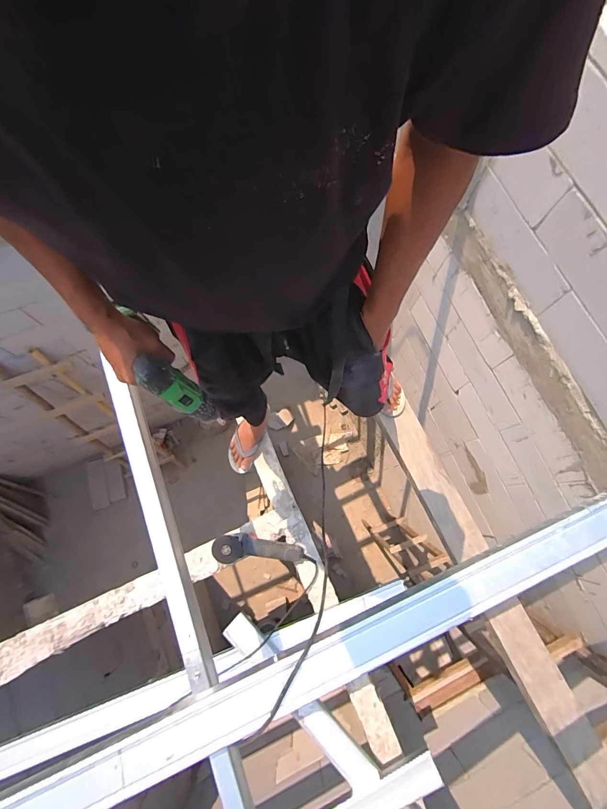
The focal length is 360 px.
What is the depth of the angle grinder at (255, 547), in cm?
119.7
